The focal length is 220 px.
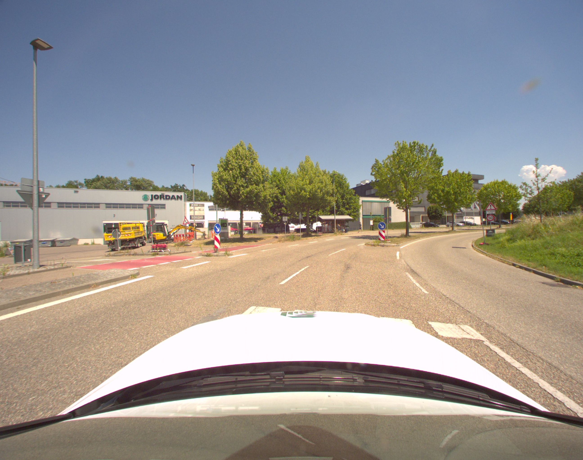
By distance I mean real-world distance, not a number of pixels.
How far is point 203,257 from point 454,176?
35.5m

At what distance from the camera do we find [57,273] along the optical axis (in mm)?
7390

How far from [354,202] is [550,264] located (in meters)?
32.9

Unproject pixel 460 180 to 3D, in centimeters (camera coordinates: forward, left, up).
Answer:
(3113, -2354, 675)

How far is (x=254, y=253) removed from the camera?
12609 mm

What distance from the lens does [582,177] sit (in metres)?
45.2

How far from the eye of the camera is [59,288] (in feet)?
16.8

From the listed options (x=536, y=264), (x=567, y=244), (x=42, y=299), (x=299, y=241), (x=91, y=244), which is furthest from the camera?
(x=91, y=244)

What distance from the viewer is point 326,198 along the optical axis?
24220mm

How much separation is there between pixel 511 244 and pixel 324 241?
12.3 m

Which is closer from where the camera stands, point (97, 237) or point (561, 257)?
point (561, 257)

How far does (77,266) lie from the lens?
9.18 metres

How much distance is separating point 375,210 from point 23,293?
48653mm

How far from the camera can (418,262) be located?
937 cm

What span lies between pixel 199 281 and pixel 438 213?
5368 cm

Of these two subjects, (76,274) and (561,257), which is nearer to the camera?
(76,274)

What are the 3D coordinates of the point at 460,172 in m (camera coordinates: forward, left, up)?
(30.65, -23.14, 7.85)

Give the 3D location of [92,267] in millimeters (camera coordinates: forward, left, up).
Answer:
(8636, 8026, -1506)

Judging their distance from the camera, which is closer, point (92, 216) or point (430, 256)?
point (430, 256)

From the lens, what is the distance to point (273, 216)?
109 feet

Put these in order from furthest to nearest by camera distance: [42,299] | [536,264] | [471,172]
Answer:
[471,172], [536,264], [42,299]

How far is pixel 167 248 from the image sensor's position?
14.6 metres

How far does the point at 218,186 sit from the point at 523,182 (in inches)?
838
